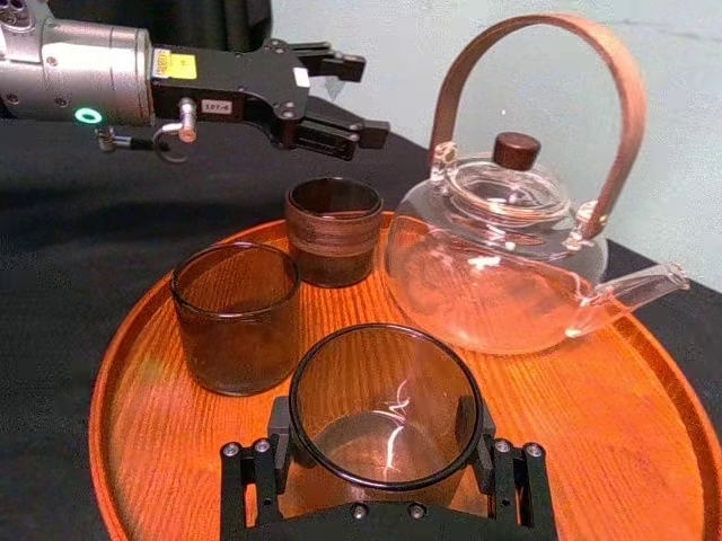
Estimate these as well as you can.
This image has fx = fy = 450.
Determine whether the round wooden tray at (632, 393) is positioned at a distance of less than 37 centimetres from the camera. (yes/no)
Yes.
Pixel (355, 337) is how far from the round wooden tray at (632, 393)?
18.8 centimetres.
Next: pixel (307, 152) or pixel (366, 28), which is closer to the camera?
Pixel (307, 152).
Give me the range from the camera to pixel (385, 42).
63.7 centimetres.
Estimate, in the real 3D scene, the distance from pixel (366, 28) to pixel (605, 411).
62.6 centimetres.
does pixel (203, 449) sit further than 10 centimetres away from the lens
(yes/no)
Yes.
